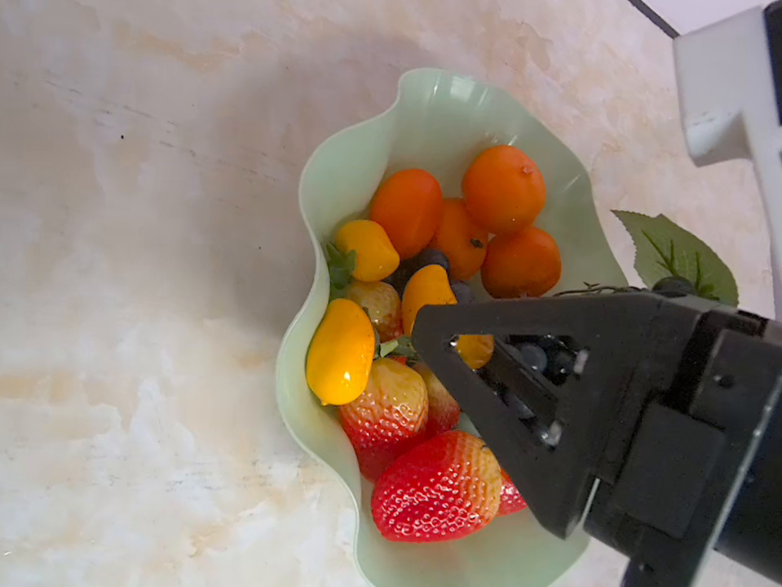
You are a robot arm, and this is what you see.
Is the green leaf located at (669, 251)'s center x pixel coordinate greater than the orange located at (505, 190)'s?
yes
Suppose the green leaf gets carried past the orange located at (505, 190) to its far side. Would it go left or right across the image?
left
